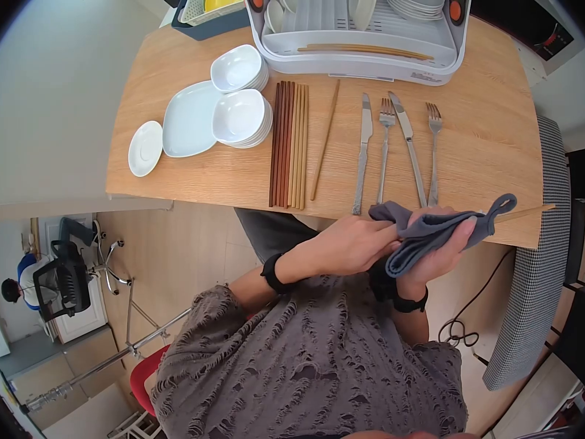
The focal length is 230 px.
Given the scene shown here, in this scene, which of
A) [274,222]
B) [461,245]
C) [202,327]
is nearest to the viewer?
[461,245]

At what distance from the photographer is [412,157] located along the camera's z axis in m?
0.343

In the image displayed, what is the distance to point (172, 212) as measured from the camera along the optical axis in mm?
1405

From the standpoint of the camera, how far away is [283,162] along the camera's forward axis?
1.293ft

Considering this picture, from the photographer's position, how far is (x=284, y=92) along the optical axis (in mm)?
392

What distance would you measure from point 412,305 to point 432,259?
11.6 centimetres

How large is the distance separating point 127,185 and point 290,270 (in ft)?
1.767

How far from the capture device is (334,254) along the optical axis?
27.9cm

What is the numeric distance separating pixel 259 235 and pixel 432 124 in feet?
1.763

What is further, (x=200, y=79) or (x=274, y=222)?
(x=274, y=222)

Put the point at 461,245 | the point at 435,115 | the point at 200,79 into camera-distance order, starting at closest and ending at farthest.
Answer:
the point at 461,245
the point at 435,115
the point at 200,79

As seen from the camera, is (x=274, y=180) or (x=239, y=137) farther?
(x=274, y=180)

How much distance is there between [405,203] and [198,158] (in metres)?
0.418

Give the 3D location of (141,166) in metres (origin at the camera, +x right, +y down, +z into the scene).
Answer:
(-0.385, -0.138, 0.469)

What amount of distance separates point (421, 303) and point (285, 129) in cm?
38.0

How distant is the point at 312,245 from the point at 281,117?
0.816 ft

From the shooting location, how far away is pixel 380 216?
0.991 ft

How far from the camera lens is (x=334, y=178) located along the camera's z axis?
1.243 ft

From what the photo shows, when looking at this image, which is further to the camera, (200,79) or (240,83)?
(200,79)

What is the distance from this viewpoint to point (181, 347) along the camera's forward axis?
8.42 inches

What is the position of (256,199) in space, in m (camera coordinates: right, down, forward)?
(-0.066, -0.038, 0.411)

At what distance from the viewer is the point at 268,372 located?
0.195m

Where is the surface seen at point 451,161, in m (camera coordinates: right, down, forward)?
(0.291, -0.107, 0.327)
